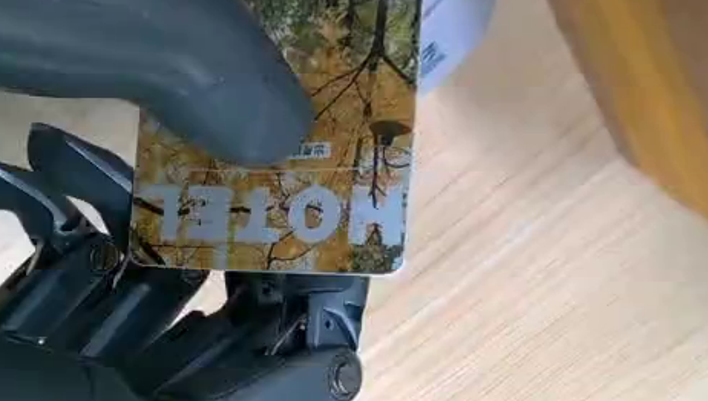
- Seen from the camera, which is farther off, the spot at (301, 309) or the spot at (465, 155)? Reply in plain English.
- Checking the spot at (301, 309) against the spot at (465, 155), the farther from the camera turns out to be the spot at (465, 155).
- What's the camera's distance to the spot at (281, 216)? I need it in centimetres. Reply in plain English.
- The spot at (281, 216) lies at roughly 12.5 cm from the camera.
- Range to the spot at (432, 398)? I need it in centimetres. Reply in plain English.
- From the lens, the spot at (432, 398) is about 28.6 cm away.
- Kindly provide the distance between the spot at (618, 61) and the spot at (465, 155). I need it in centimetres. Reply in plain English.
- The direct distance between the spot at (618, 61) and the spot at (465, 155) works out to 5.8 cm.
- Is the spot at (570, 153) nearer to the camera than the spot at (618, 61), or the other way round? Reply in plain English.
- For the spot at (618, 61) versus the spot at (570, 153), closer to the camera is the spot at (618, 61).
